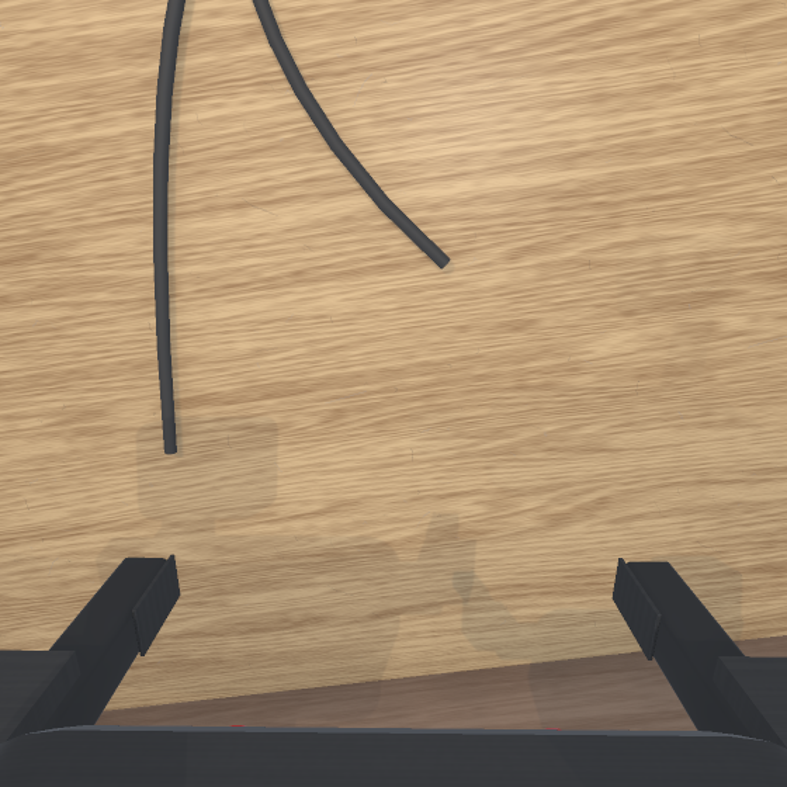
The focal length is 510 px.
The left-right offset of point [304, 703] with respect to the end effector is 6.0 centimeters to the left.
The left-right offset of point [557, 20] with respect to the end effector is 6.9 centimeters to the right.
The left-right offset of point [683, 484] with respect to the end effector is 16.5 centimeters to the right.
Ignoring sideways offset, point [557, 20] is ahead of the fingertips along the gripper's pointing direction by 16.6 centimeters.
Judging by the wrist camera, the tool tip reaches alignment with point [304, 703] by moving down.
